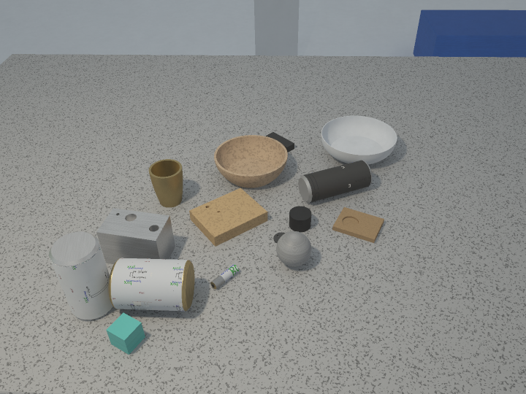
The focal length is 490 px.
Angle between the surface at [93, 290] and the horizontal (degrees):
90
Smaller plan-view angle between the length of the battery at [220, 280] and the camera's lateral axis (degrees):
48
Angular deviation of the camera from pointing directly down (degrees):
51
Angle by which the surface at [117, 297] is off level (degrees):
73
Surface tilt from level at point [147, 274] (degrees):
20
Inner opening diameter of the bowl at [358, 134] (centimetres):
15
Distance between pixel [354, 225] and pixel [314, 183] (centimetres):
11
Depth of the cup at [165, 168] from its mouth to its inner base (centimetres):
7
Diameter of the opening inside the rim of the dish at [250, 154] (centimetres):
14
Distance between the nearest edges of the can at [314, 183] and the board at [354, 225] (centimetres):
3
